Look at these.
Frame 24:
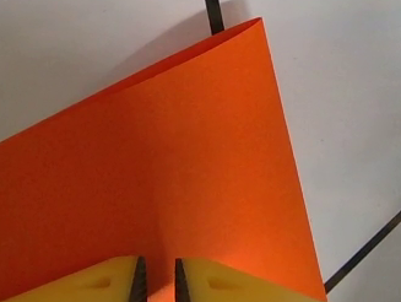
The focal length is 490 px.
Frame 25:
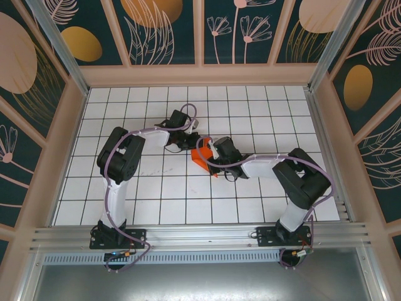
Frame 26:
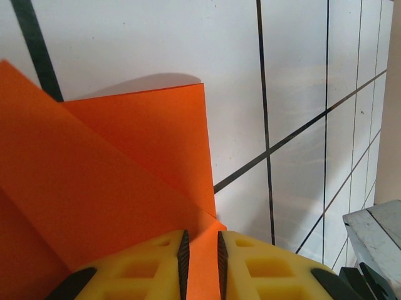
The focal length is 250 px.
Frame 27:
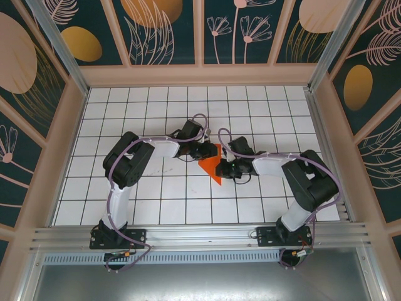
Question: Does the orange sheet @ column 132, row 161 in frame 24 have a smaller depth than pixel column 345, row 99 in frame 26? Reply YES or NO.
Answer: YES

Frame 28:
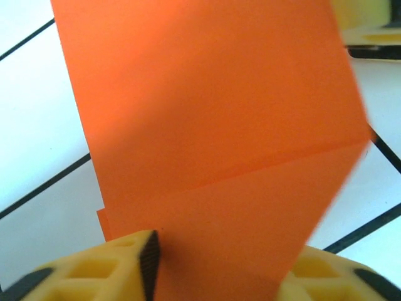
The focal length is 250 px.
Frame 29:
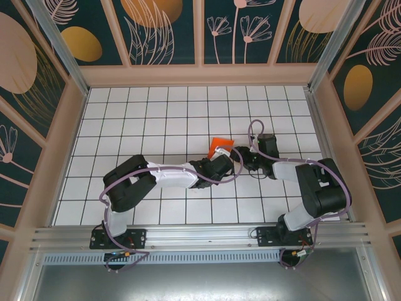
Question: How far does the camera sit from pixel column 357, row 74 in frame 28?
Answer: About 11.7 cm

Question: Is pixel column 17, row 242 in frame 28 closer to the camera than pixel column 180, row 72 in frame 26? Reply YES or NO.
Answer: NO

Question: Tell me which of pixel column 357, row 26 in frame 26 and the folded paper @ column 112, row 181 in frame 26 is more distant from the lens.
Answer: Pixel column 357, row 26 in frame 26

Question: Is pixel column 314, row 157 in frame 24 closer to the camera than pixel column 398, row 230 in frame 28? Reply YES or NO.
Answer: NO

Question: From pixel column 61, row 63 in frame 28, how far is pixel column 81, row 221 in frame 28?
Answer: About 9.9 cm

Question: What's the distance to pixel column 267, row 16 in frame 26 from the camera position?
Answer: About 12.5 cm

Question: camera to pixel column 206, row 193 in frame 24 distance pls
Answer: About 10.2 cm

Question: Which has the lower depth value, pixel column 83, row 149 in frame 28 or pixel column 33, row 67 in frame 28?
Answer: Pixel column 83, row 149 in frame 28

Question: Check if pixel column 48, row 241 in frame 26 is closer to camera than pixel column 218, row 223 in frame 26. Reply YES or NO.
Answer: YES

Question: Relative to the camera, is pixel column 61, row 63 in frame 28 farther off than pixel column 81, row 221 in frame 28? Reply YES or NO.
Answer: YES

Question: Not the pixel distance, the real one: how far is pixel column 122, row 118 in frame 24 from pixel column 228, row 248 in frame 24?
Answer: About 4.1 cm

